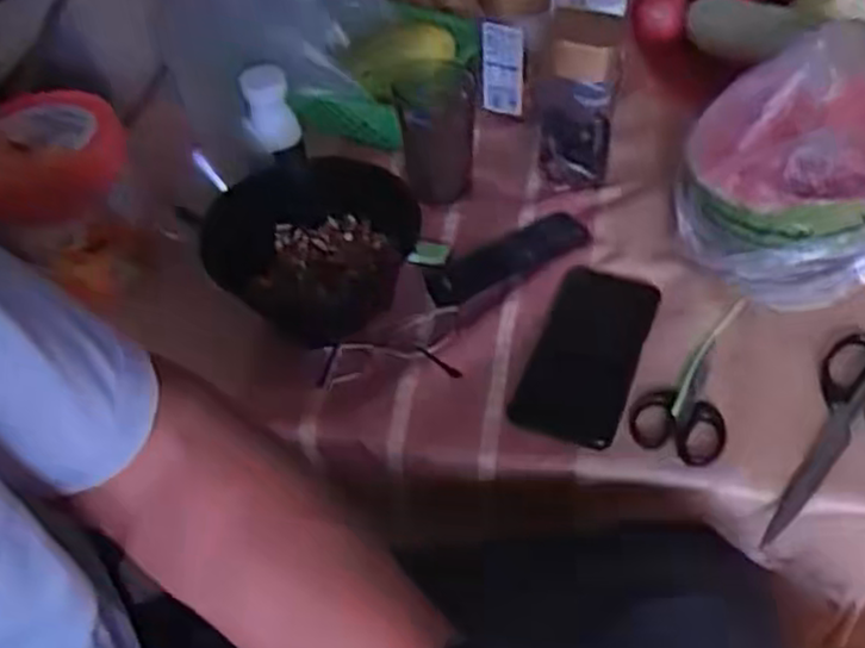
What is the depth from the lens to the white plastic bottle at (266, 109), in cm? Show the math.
Edges: (254, 65), (280, 152)
Actual size across the view ≈ 8.2 cm
Size in pixels = √((280 - 254)² + (152 - 65)²) = 91 px
Focal length ≈ 850 px
Distance = focal length × actual size / size in pixels = 850 × 8.2 / 91 = 76.6 cm
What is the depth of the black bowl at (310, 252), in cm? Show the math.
Edges: (199, 236), (420, 236)
Actual size across the view ≈ 18.3 cm
Size in pixels = 420 - 199 = 221 px
Distance = focal length × actual size / size in pixels = 850 × 18.3 / 221 = 70.4 cm
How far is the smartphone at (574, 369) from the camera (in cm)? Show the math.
Edges: (611, 274), (557, 438)
Actual size across the view ≈ 13.5 cm
Size in pixels = √((611 - 557)² + (438 - 274)²) = 173 px
Distance = focal length × actual size / size in pixels = 850 × 13.5 / 173 = 66.3 cm
